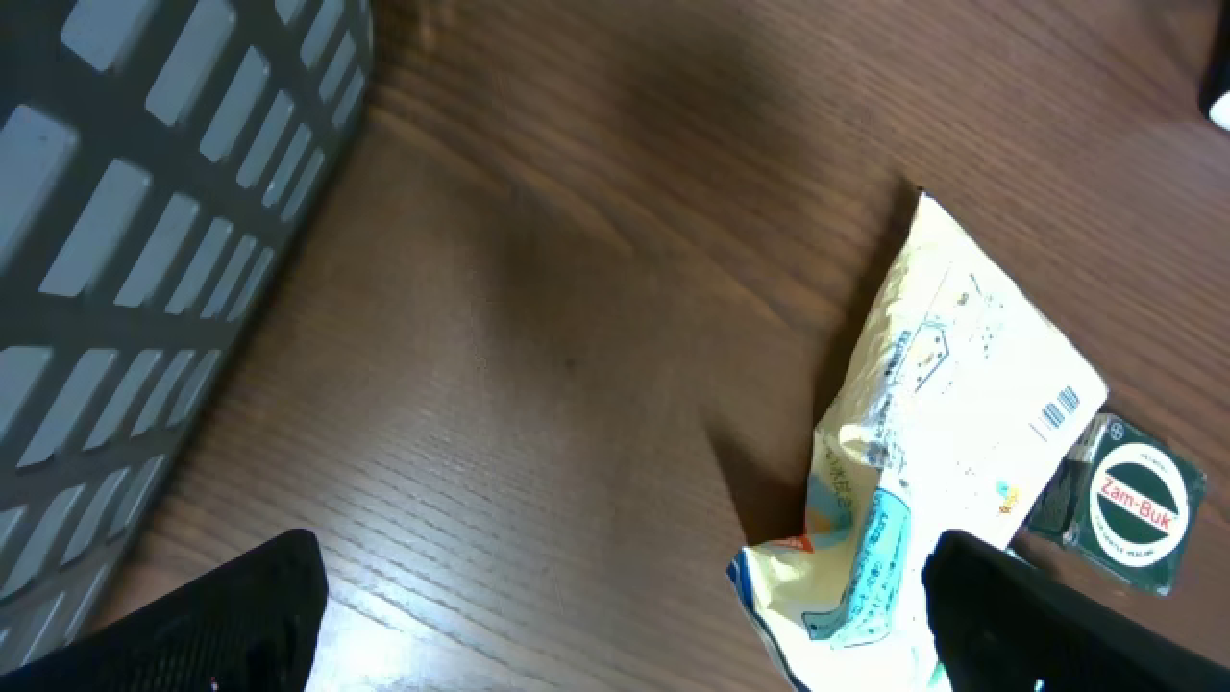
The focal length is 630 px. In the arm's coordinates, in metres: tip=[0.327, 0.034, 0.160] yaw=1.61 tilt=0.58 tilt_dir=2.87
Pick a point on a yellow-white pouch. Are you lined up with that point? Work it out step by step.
Yellow-white pouch: pixel (971, 396)
Spot straight below the gripper: (537, 463)
Error right in the picture ≈ 0.169 m
Error up in the picture ≈ 0.028 m
Picture right, in the arm's axes = (cos(yaw), sin(yaw)) = (cos(1.61), sin(1.61)) = (-0.039, 0.999)
Picture up, in the arm's axes = (-sin(yaw), cos(yaw)) = (-0.999, -0.039)
Move = error right × picture right + error up × picture up = 0.169 × (-0.039, 0.999) + 0.028 × (-0.999, -0.039) = (-0.035, 0.168) m
New position = tip + move = (0.327, 0.034) + (-0.035, 0.168) = (0.292, 0.202) m
Length of the move = √((-0.035)² + 0.168²) = 0.172 m
Lined up (within 0.02 m)? 0.172 ≥ 0.02, so no
